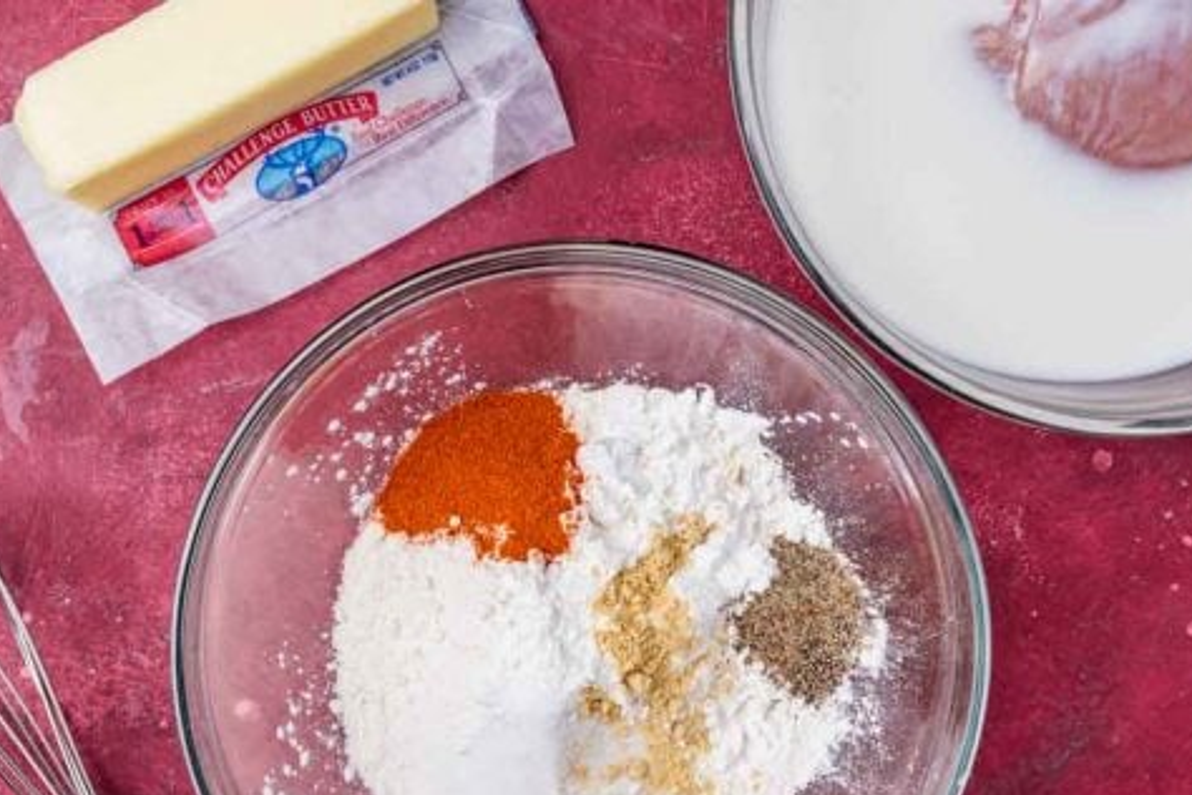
How wide is the dark ground pepper from the gripper's point of view?
[a] 2.0 cm
[b] 2.8 cm
[c] 4.0 cm
[c] 4.0 cm

How far should the jaws open to grab the blue and red label at 287,157?
2.2 cm.

Give the true size of the blue and red label at 287,157 along its longest axis.
[a] 10.2 cm
[b] 20.4 cm
[c] 5.1 cm
[d] 2.5 cm
[a] 10.2 cm

What's the distance from my viewpoint to the glass mixing bowl at 295,592?
[a] 54.3 cm
[b] 29.2 cm
[a] 54.3 cm

Tell me the distance from the viewpoint to the clear glass bowl rim at 662,272.
[a] 52.9 cm
[b] 79.8 cm
[c] 120.4 cm
[a] 52.9 cm

Checking: how far is the blue and red label at 287,157 from my camera right now?
[a] 54.3 cm
[b] 109.7 cm
[a] 54.3 cm

